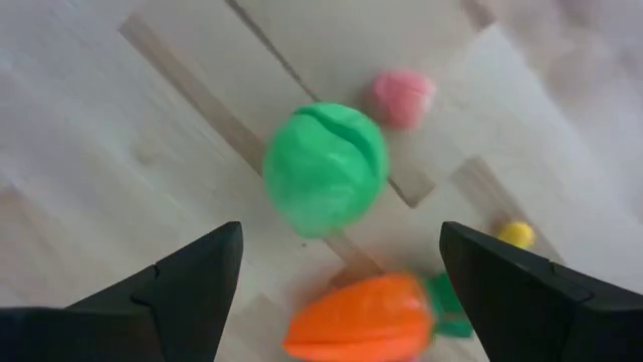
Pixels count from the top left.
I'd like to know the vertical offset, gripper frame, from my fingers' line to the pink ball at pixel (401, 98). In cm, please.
up: 4.1
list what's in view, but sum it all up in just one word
toys
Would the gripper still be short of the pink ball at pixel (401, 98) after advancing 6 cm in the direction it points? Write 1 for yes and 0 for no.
0
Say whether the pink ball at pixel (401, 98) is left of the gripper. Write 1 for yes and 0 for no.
0
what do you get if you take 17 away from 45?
45 minus 17 is 28.
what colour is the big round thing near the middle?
bright green
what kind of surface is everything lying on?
it's a pale, wood-look surface with some darker brown strips.
